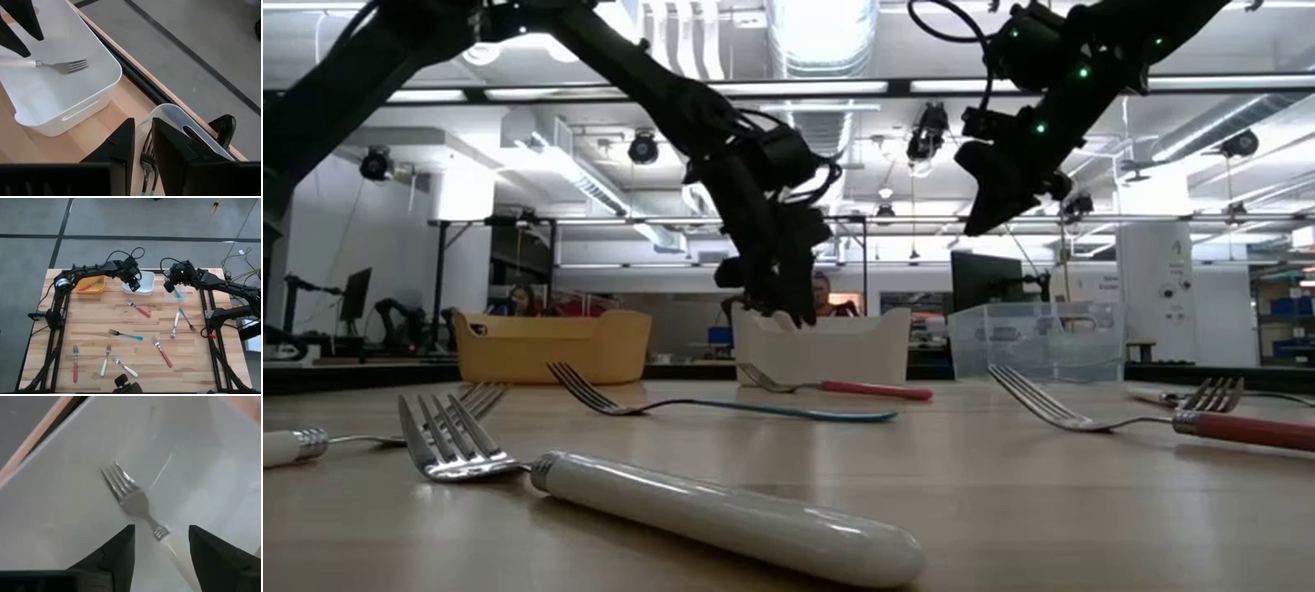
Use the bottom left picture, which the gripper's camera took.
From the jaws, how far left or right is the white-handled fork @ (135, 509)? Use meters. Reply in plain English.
Roughly 0.020 metres left.

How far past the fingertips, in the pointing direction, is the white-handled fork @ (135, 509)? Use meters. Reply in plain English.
That'd be 0.058 metres.

